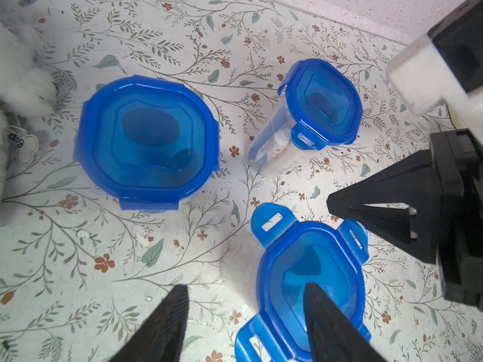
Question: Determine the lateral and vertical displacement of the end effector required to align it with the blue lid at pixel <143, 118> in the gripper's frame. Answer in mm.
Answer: Aligning the claw with the blue lid at pixel <143, 118> in the gripper's own frame takes 76 millimetres to the left and 59 millimetres up.

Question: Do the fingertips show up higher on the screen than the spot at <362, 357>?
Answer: Yes.

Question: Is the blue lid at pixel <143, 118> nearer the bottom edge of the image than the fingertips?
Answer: No.

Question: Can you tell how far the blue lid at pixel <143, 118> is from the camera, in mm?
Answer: In camera coordinates, the blue lid at pixel <143, 118> has a depth of 143 millimetres.

